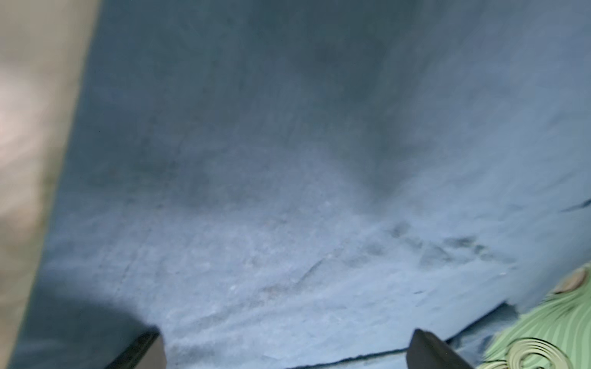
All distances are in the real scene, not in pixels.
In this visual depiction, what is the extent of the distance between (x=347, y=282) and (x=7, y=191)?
12.6 centimetres

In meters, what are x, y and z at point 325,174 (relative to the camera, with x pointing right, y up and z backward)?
(0.010, 0.003, -0.084)

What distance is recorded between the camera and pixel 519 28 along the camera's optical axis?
3.12 inches

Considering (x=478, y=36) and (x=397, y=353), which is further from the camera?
(x=397, y=353)

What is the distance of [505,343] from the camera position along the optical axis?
0.658 m

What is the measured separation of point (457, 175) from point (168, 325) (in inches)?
5.05

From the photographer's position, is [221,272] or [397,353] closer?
[221,272]

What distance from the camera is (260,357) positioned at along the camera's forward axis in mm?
144

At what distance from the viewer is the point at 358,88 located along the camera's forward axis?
7.1 centimetres

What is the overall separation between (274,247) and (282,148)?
0.038 meters

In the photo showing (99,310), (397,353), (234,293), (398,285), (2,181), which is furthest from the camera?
(397,353)

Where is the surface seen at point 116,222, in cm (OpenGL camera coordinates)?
(-4.5, -0.9, -6.2)

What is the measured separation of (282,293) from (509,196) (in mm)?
131

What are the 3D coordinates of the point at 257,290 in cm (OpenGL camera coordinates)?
(-1.6, -4.2, -10.6)

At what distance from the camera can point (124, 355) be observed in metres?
0.075

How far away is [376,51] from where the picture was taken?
2.64 inches

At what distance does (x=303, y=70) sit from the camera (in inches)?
2.44

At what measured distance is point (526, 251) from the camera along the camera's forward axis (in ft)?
0.764

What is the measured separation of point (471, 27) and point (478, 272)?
20.6cm

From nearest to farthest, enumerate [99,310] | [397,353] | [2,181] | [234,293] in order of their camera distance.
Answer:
[2,181] → [99,310] → [234,293] → [397,353]

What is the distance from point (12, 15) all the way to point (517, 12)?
112mm

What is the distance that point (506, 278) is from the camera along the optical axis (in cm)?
27.3
